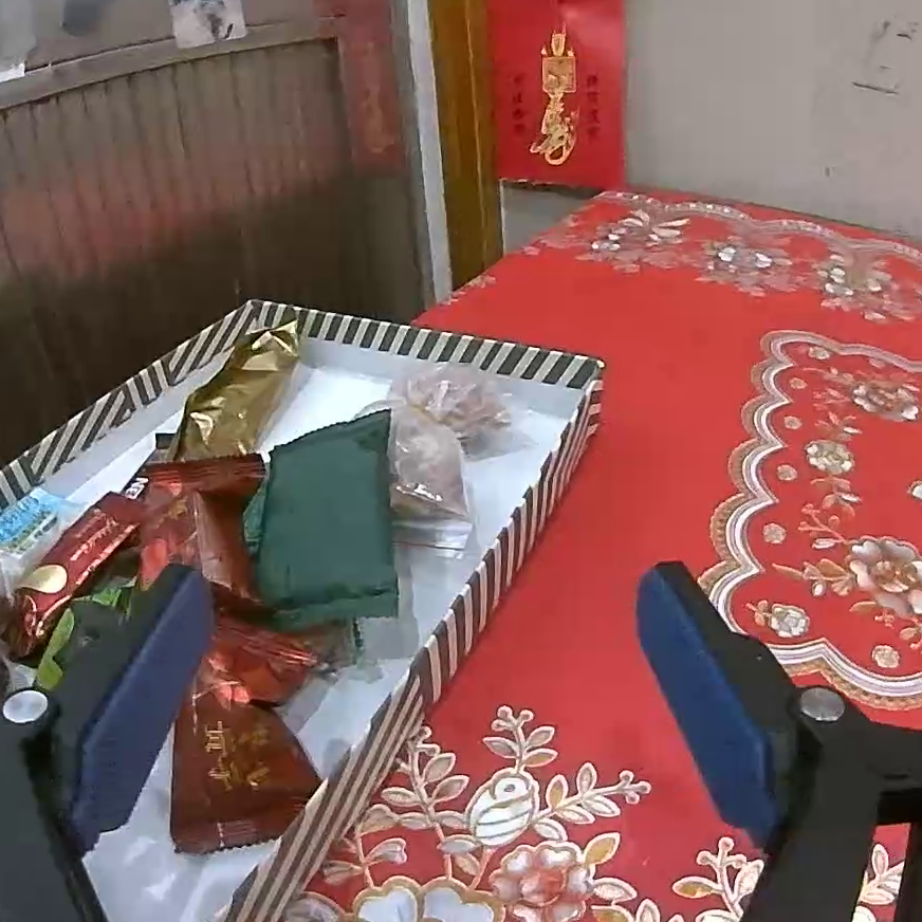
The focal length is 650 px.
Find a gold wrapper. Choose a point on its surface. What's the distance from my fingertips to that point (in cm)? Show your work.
Where the fingertips would meet: pixel (425, 575), depth ≈ 12.9 cm
Gold wrapper: pixel (228, 416), depth ≈ 31.6 cm
Ahead = object depth − fingertip depth = 31.6 − 12.9 = 18.7 cm
Right of the fingertips ≈ -9.7 cm
Down from the fingertips ≈ -2.7 cm
Distance = √(ahead² + right² + down²) = √(18.7² + (-9.7)² + (-2.7)²) = 21.2 cm
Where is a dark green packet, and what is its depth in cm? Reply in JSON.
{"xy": [328, 554], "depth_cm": 21.2}
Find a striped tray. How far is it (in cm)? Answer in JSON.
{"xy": [539, 373], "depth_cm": 31.4}
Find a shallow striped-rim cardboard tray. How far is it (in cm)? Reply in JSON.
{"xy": [98, 444], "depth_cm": 31.4}
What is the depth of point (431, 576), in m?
0.241
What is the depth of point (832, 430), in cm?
29.7
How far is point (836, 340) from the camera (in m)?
0.374
